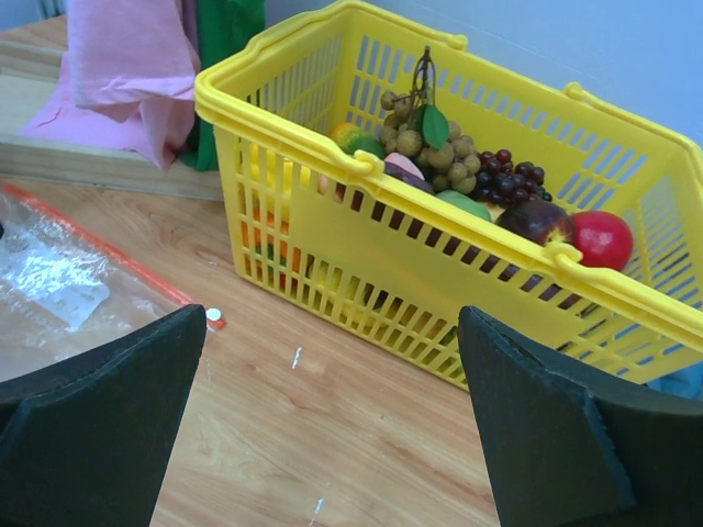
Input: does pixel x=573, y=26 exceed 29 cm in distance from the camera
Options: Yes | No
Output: Yes
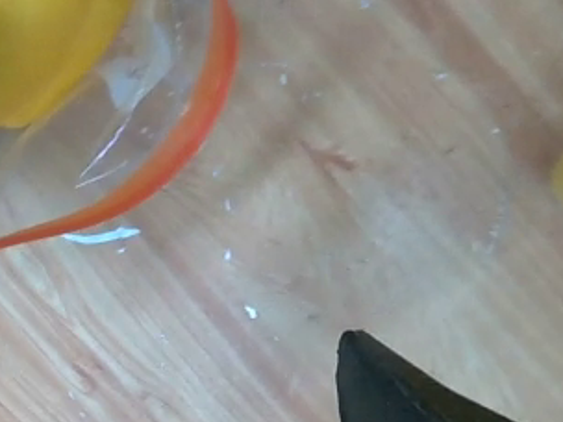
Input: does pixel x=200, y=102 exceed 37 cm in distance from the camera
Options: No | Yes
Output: No
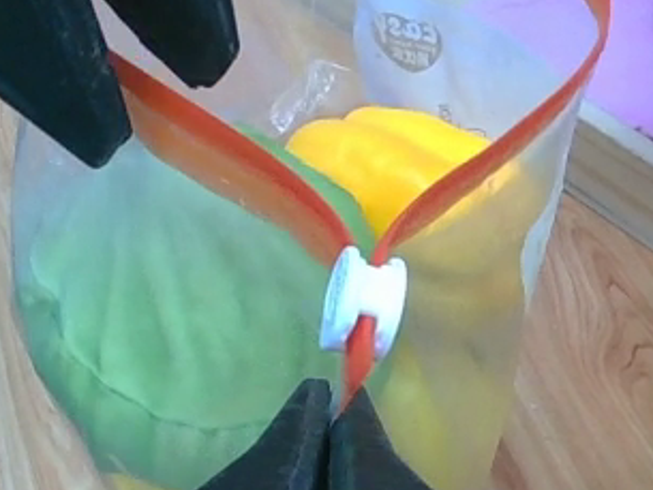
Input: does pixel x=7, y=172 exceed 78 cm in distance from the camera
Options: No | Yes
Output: No
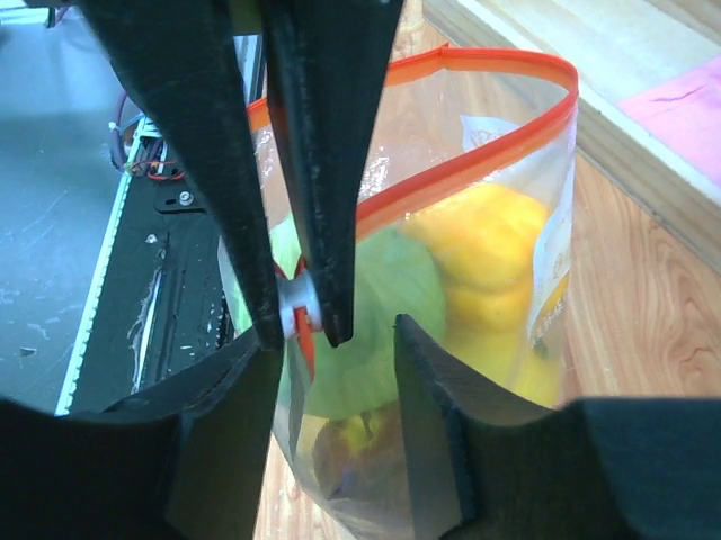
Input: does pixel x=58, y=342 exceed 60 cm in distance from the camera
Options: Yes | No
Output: No
